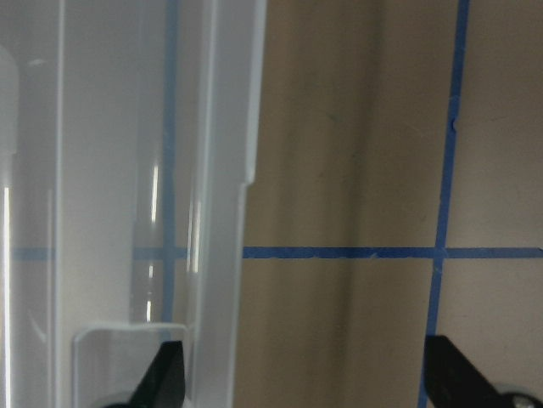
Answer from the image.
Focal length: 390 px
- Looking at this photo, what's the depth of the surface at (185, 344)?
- Looks like 33.1 centimeters.
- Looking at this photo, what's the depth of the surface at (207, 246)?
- Looks like 32.2 centimeters.
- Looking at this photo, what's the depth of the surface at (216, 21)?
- Looks like 29.8 centimeters.
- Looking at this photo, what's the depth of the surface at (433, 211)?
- Looks like 34.9 centimeters.
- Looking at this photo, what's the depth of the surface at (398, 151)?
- Looks like 33.6 centimeters.
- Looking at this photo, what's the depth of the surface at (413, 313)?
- Looks like 36.1 centimeters.
